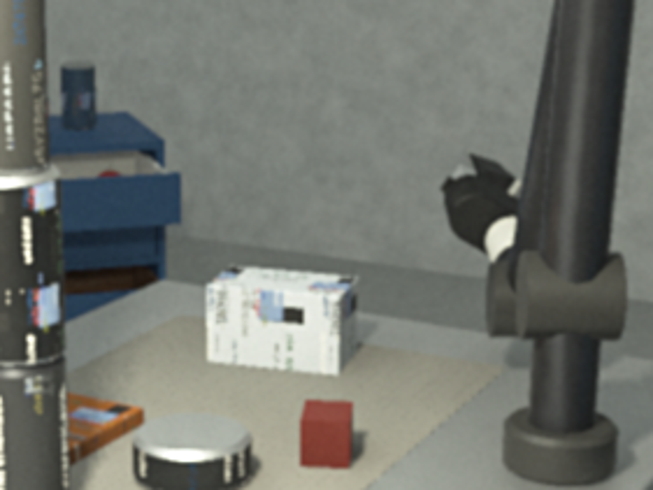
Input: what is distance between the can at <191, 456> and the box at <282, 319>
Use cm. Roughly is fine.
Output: 29 cm.
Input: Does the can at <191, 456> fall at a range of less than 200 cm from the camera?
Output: Yes.
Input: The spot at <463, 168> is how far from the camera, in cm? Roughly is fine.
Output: 159 cm.
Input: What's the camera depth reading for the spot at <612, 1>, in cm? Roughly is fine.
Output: 108 cm.
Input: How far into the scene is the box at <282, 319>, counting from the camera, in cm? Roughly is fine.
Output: 140 cm.
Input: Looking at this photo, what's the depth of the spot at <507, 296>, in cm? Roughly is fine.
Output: 135 cm.
